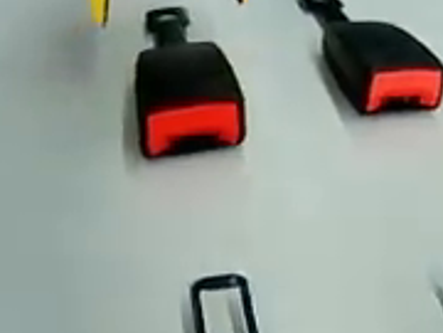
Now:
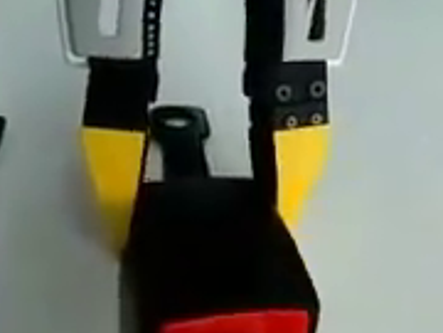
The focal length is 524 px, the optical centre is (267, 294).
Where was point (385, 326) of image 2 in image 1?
out of view
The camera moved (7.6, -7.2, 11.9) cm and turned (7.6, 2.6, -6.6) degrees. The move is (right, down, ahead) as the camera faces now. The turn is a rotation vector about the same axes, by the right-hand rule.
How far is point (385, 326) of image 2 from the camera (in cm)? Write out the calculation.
Same point in image 1: out of view, so can't triangulate
Depth ≈ 17.9 cm
